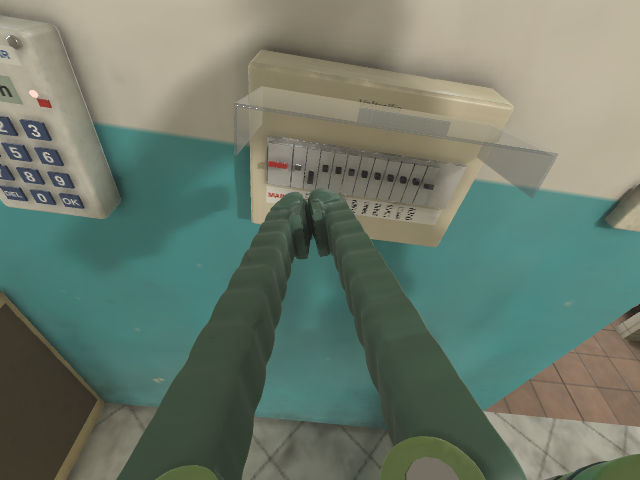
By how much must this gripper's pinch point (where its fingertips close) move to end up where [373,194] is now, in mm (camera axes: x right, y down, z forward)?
(85, -49, 207)

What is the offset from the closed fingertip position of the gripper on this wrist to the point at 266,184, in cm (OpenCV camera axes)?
(-7.1, -6.6, 21.8)

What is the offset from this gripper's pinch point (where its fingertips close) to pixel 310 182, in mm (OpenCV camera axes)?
(-5, -61, 179)

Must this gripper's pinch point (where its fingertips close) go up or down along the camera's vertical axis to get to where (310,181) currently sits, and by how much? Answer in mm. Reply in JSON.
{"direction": "up", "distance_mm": 62}

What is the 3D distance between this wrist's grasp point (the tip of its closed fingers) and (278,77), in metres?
0.21

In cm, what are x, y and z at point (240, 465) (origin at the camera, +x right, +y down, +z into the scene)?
(-2.1, 6.1, 8.2)

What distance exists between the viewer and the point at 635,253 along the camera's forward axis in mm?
610

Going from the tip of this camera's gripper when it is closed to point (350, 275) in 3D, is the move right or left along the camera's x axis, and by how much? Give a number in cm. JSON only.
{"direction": "right", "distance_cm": 2.0}

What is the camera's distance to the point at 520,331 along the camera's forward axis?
0.81 meters

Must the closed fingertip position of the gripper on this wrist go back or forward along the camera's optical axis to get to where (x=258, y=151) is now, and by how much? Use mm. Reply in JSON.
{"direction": "forward", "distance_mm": 182}

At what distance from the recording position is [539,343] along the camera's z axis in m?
0.85

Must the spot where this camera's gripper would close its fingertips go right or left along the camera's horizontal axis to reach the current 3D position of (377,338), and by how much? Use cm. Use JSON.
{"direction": "right", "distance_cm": 2.5}

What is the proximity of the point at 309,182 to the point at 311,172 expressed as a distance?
0.01 metres

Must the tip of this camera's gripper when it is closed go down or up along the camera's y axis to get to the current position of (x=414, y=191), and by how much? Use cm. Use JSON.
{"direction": "up", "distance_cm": 5.2}

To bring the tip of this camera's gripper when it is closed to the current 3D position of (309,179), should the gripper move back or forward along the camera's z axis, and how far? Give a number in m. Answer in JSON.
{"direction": "forward", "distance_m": 0.179}

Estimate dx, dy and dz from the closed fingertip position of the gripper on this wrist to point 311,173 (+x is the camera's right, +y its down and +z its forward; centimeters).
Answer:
(-0.4, -7.4, 18.2)

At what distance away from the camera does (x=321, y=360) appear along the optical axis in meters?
0.98

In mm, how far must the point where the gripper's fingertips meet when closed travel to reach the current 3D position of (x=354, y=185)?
219
